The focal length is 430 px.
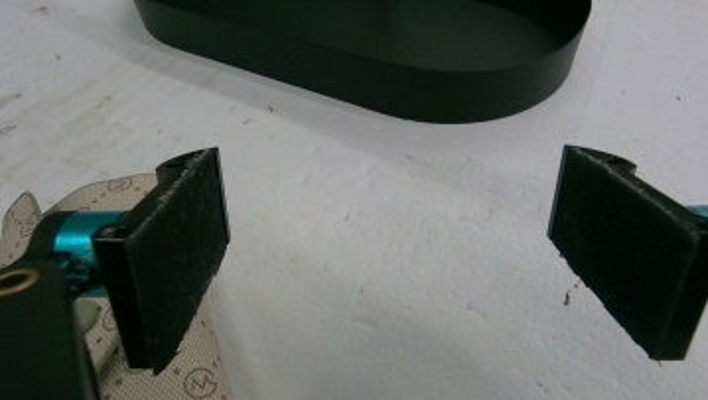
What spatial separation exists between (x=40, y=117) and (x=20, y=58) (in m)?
0.075

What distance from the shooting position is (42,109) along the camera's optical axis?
0.232 m

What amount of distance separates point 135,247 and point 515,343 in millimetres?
118

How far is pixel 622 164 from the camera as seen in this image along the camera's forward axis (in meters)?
0.091

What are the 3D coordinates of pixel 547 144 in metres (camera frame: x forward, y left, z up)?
(0.195, -0.088, 0.025)

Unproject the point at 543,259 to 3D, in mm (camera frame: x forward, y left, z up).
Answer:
(157, -69, -22)

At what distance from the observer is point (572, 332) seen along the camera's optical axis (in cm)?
13.9

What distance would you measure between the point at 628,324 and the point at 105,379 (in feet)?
0.399

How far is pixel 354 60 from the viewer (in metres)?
0.199

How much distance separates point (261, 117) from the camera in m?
0.217

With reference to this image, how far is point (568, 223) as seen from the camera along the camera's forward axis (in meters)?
0.102

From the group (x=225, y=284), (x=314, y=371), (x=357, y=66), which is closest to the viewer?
(x=314, y=371)

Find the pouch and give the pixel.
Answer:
(168, 381)

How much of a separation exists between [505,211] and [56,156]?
0.688 feet

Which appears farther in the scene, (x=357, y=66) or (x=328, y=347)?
(x=357, y=66)

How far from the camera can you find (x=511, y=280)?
0.498 ft

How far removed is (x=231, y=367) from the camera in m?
0.137

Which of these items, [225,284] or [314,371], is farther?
[225,284]
